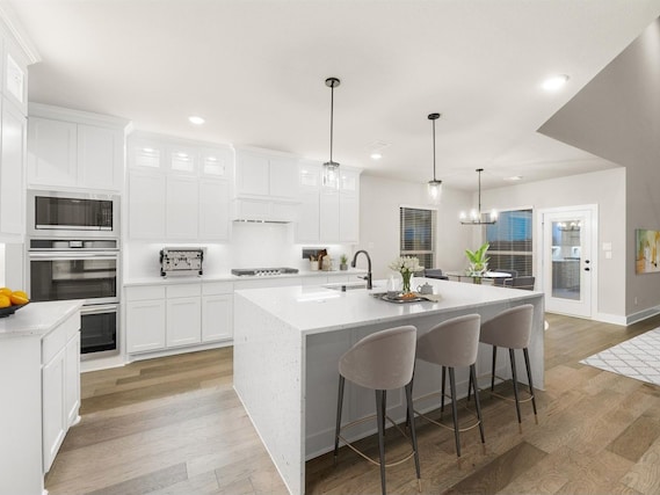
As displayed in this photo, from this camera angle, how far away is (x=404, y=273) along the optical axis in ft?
8.21

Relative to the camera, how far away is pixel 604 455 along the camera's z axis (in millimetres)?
2129

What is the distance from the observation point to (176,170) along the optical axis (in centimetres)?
408

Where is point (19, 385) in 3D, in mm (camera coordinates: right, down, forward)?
(-1607, 713, 1638)

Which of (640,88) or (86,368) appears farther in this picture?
(640,88)

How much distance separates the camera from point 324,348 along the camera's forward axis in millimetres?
2158

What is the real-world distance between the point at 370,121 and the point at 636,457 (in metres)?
3.46

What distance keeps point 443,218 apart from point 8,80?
23.5ft

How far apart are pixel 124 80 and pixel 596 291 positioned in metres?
7.58

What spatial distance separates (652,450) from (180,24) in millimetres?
4158

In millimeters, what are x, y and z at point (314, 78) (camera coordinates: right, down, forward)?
(-123, -1376, 2596)

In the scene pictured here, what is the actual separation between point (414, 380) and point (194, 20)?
9.71 ft

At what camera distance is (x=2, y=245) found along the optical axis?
2844 millimetres

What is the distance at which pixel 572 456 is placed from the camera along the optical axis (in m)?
2.11

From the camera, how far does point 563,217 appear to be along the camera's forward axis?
20.6ft

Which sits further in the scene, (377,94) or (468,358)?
(377,94)

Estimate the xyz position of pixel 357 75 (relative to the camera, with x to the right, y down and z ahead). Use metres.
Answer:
(0.22, -1.37, 2.55)

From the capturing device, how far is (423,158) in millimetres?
4974

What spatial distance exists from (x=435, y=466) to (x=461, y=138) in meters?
3.58

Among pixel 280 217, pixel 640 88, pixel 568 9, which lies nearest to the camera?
pixel 568 9

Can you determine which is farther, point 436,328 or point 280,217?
point 280,217

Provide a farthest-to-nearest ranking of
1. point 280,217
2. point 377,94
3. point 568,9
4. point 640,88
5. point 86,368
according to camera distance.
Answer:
point 640,88, point 280,217, point 86,368, point 377,94, point 568,9

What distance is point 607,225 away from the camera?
5675 millimetres
